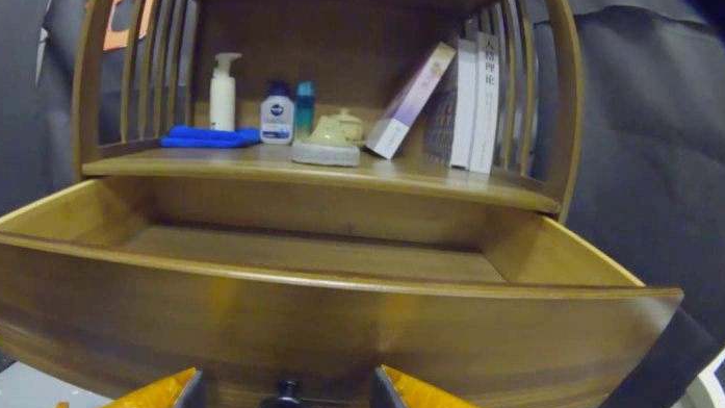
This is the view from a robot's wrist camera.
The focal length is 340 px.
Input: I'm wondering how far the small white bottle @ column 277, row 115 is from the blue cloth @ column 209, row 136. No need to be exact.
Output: 15 centimeters.
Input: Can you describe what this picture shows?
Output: A wooden piece of furniture with an open, empty drawer sits below a shelf holding bottles, a blue cloth, small pale ceramic-looking items and books or boxes, with orange gripper fingers at the bottom edge.
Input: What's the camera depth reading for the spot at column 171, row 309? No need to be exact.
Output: 12 centimeters.
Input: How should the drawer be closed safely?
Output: Push it in gently and evenly by its front, keeping anything from getting pinched at the edges.
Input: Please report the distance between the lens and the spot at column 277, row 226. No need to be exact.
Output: 45 centimeters.
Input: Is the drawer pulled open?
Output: Yes, the wooden drawer is pulled open.
